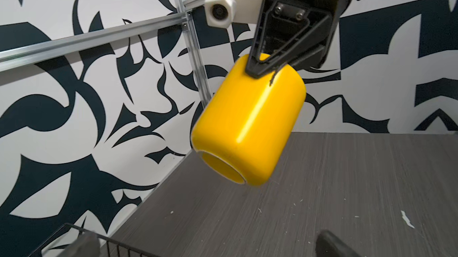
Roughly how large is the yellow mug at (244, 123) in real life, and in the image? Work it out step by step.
Physical span ≈ 9.8 cm
Endpoints: (221, 174), (267, 74)
Apparent span = sqrt((267 - 221)^2 + (174 - 74)^2) = 110 px
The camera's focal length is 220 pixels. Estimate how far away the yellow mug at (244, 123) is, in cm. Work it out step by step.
Distance from the camera = focal length * physical span / apparent span = 220 * 9.8 / 110 = 19.6 cm
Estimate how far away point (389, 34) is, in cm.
58.3
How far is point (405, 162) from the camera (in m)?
0.507
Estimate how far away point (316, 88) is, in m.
0.727
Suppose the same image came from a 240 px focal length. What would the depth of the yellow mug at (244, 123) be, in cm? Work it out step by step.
Distance from the camera = focal length * physical span / apparent span = 240 * 9.8 / 110 = 21.4 cm
